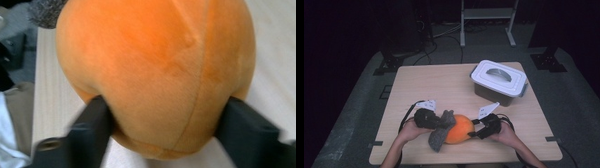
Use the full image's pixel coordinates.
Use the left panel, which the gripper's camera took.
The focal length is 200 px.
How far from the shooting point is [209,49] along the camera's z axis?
0.234 ft

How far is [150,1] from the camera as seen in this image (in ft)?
0.23

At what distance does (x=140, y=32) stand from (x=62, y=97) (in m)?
0.15

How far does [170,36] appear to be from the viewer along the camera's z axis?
0.07 meters

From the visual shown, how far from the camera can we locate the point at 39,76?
0.21m

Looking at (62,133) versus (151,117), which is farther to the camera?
(62,133)

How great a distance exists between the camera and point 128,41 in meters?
0.07

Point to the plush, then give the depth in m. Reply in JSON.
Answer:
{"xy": [157, 69], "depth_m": 0.071}

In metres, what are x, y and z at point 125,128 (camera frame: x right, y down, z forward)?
(-0.009, 0.019, 0.082)

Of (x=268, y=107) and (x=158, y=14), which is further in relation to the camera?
(x=268, y=107)

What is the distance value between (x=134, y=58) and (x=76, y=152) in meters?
0.04

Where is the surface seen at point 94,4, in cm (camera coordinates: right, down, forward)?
(-2.1, -3.1, 7.7)

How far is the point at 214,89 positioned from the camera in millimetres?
75

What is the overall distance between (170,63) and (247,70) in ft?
0.13

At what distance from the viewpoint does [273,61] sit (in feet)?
0.61

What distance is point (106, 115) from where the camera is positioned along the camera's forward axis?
0.08 meters
